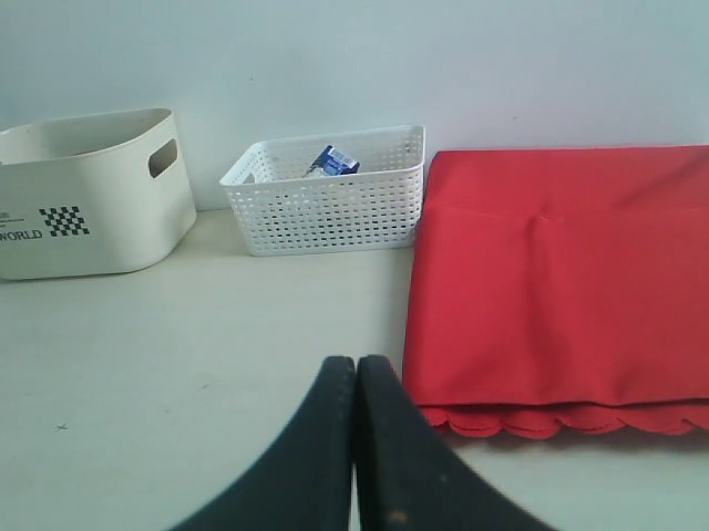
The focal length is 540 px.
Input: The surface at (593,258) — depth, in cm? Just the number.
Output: 49.4
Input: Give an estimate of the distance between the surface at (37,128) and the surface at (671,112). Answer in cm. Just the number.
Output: 77.7
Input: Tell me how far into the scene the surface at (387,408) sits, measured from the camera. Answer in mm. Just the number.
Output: 92
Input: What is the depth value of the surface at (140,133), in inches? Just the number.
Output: 27.7
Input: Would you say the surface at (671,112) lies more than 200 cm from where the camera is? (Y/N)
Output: N
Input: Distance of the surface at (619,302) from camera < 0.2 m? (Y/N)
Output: N
